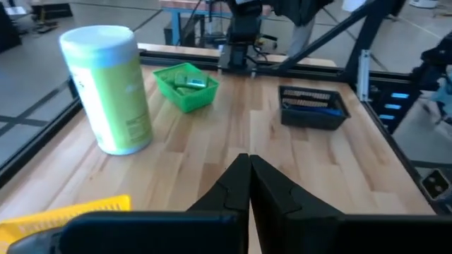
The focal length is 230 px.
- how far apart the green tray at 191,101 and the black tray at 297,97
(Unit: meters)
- 0.275 m.
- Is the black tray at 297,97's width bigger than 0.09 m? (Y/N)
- Y.
